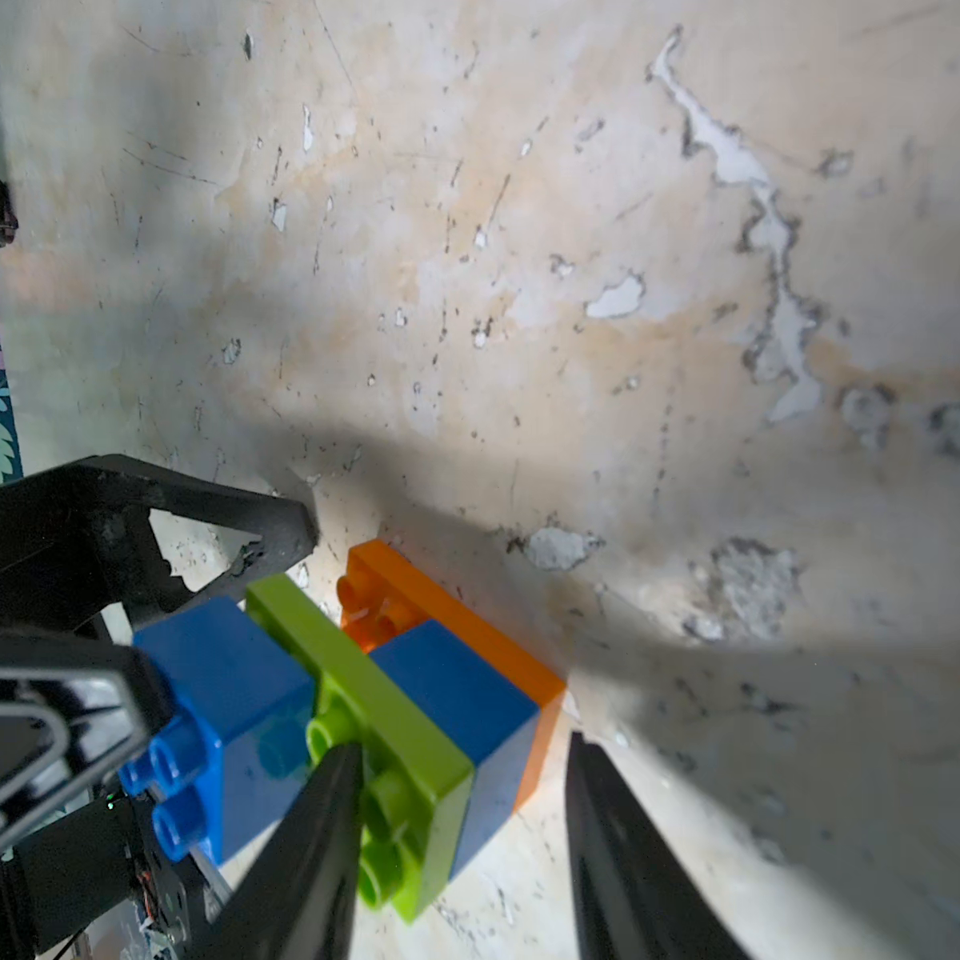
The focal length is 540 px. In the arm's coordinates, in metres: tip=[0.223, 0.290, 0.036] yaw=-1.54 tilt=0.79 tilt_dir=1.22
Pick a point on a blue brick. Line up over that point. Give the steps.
Blue brick: pixel (461, 691)
Going straight down, the gripper lands at: (450, 776)
Gap right in the image ≈ -0.006 m (measured in the arm's xy plane; from this camera angle, the point appears right of the landing spot)
Gap up in the image ≈ 0.009 m
Image right, in the arm's axes = (cos(yaw), sin(yaw)) = (cos(-1.54), sin(-1.54)) = (0.031, -1.000)
Image up, in the arm's axes = (-sin(yaw), cos(yaw)) = (1.000, 0.031)
Move = gap right × image right + gap up × image up = -0.006 × (0.031, -1.000) + 0.009 × (1.000, 0.031) = (0.009, 0.006) m
Goal = tip + move = (0.223, 0.290) + (0.009, 0.006) = (0.232, 0.296) m
Length of the move = √(0.009² + 0.006²) = 0.011 m
Lined up already (within 0.02 m)? 0.011 < 0.02, so yes
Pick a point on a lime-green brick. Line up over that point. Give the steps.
Lime-green brick: pixel (418, 785)
Going straight down, the gripper lands at: (450, 776)
Gap right in the image ≈ 0.002 m
Gap up in the image ≈ 0.005 m
Image right, in the arm's axes = (cos(yaw), sin(yaw)) = (cos(-1.54), sin(-1.54)) = (0.031, -1.000)
Image up, in the arm's axes = (-sin(yaw), cos(yaw)) = (1.000, 0.031)
Move = gap right × image right + gap up × image up = 0.002 × (0.031, -1.000) + 0.005 × (1.000, 0.031) = (0.005, -0.002) m
Goal = tip + move = (0.223, 0.290) + (0.005, -0.002) = (0.228, 0.288) m
Length of the move = √(0.005² + (-0.002)²) = 0.005 m
Lined up already (within 0.02 m)? 0.005 < 0.02, so yes
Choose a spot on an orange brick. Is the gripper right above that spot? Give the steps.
Orange brick: pixel (391, 598)
Going straight down, the gripper lands at: (450, 776)
Gap right in the image ≈ -0.035 m
Gap up in the image ≈ 0.015 m
Image right, in the arm's axes = (cos(yaw), sin(yaw)) = (cos(-1.54), sin(-1.54)) = (0.031, -1.000)
Image up, in the arm's axes = (-sin(yaw), cos(yaw)) = (1.000, 0.031)
Move = gap right × image right + gap up × image up = -0.035 × (0.031, -1.000) + 0.015 × (1.000, 0.031) = (0.014, 0.035) m
Goal = tip + move = (0.223, 0.290) + (0.014, 0.035) = (0.237, 0.325) m
Length of the move = √(0.014² + 0.035²) = 0.038 m
Lined up (within 0.02 m)? 0.038 ≥ 0.02, so no
